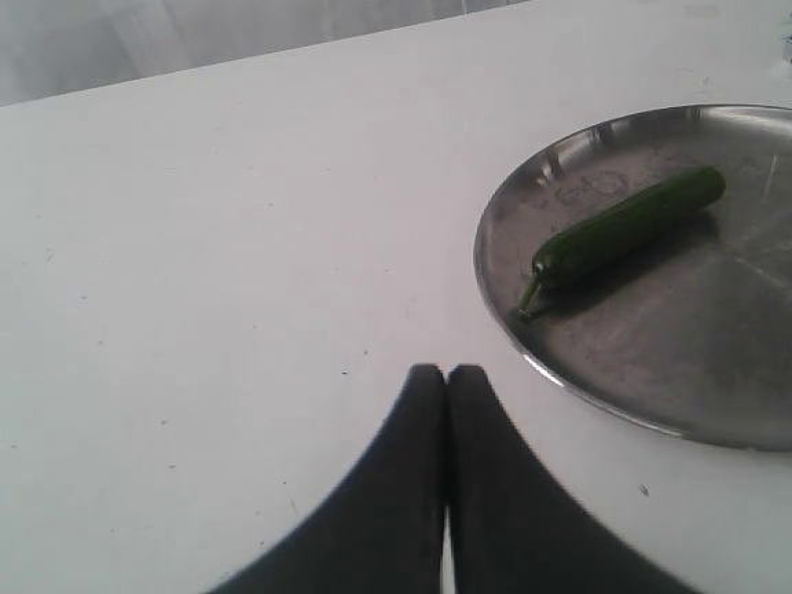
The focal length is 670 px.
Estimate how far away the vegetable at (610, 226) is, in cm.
30.1
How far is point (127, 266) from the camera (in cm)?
38.5
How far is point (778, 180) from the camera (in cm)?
35.3
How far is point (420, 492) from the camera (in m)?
0.077
